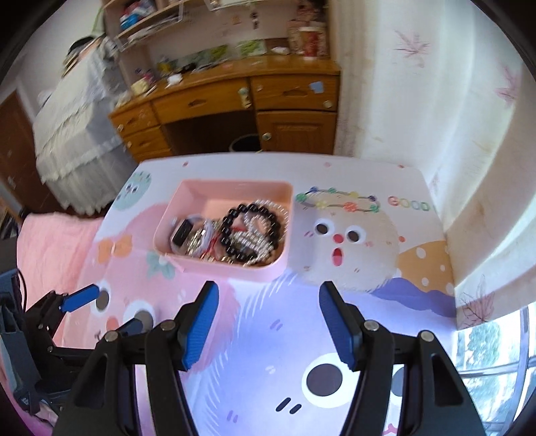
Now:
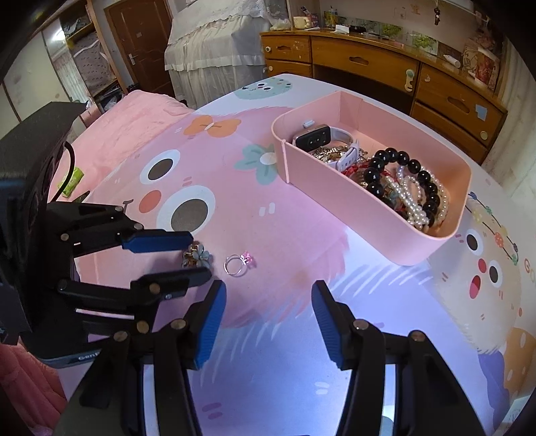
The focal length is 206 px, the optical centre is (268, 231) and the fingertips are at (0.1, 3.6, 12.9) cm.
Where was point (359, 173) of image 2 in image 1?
[219, 241]
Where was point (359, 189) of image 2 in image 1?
[216, 265]
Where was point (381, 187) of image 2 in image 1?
[234, 246]
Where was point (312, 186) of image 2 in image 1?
[197, 268]
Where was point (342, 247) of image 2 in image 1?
[232, 292]
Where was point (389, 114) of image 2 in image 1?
[220, 181]
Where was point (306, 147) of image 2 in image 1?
[181, 239]
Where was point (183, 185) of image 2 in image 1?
[126, 305]
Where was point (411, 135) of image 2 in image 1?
[243, 186]
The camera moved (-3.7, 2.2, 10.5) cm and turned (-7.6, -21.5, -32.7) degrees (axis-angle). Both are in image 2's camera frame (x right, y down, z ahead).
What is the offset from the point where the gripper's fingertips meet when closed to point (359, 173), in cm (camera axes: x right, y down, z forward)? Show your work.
Same point in image 1: (219, 241)
Lens distortion: too large to triangulate
Depth by eye ≈ 16.7 cm
Right of the camera ≈ 8.2 cm
Down from the camera ≈ -5.2 cm
Offset = (right, down, depth) − fingertips = (8.2, -5.2, 16.7) − (0.1, 3.6, 12.9) = (8.1, -8.8, 3.8) cm
Would closing now pinch that exact spot? no
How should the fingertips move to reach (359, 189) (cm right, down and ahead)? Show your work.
Same point in image 1: (216, 265)
Lens distortion: too large to triangulate
Depth by eye ≈ 12.0 cm
Right of the camera ≈ 5.8 cm
Down from the camera ≈ -2.6 cm
Offset = (right, down, depth) − fingertips = (5.8, -2.6, 12.0) − (0.1, 3.6, 12.9) = (5.7, -6.2, -0.9) cm
Would closing now pinch that exact spot? no
